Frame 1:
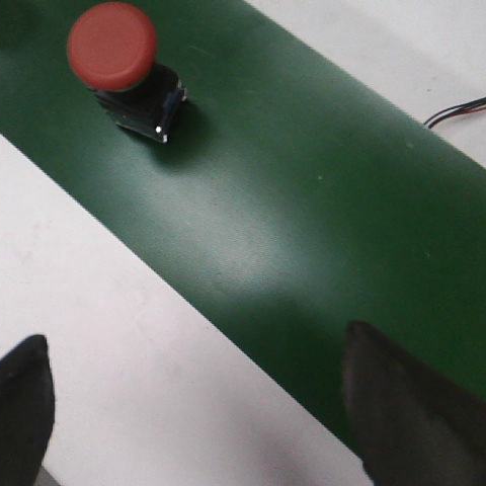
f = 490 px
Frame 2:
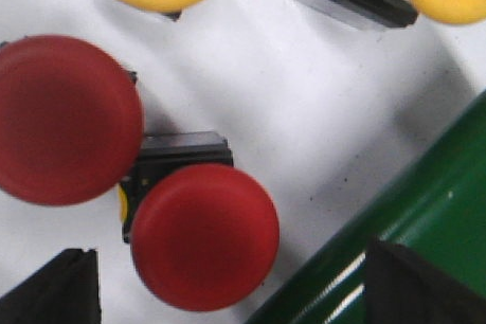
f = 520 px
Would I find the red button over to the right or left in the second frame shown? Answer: left
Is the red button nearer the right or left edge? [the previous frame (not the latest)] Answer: left
